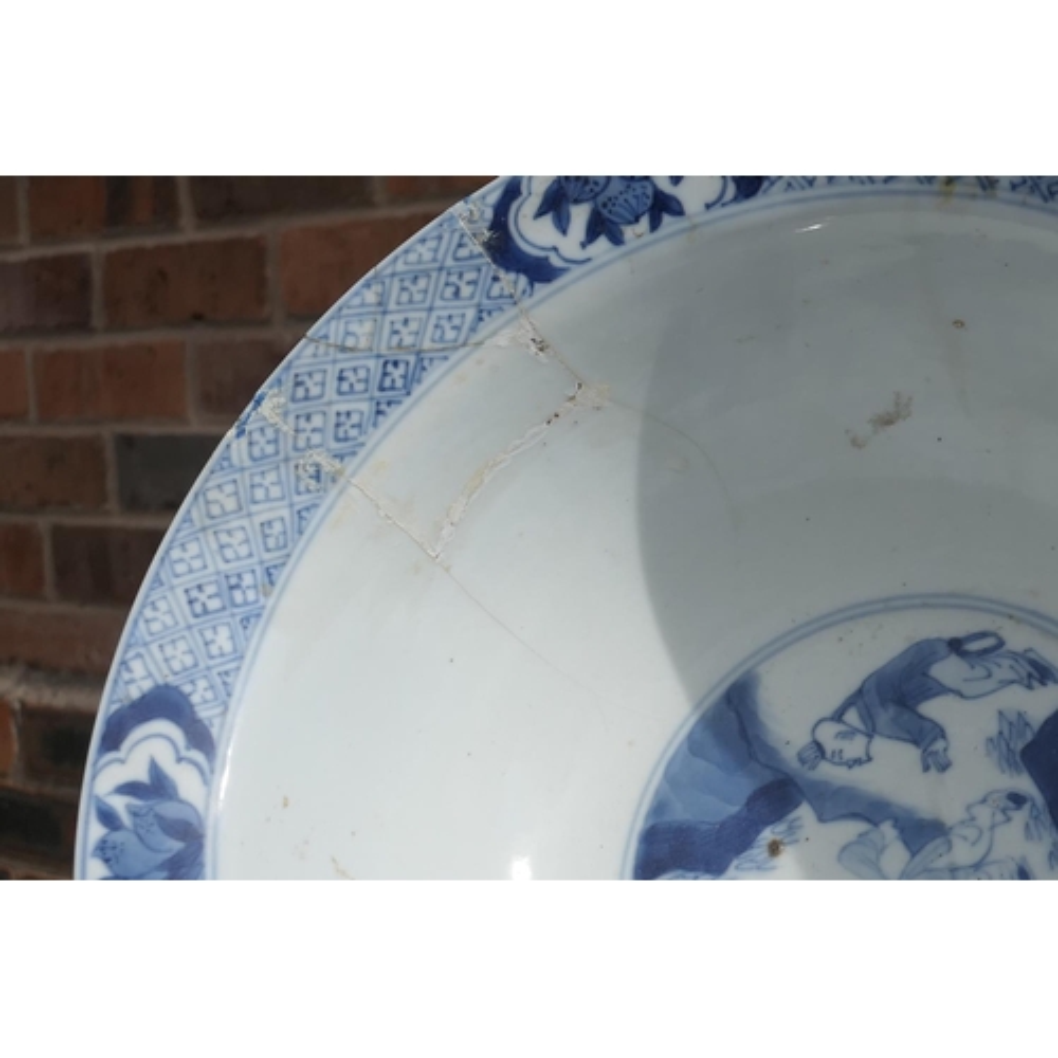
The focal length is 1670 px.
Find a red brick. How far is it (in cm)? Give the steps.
Location: (276, 195)
Edge pixels: (193, 197), (371, 191)
Apparent size = sqrt((371 - 193)^2 + (197 - 191)^2) = 178 px
True size ≈ 16.0 cm
Distance = focal length * true size / apparent size = 1670 * 16.0 / 178 = 150.1 cm
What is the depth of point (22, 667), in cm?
169.2
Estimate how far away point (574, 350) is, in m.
1.380
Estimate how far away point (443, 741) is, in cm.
146.8
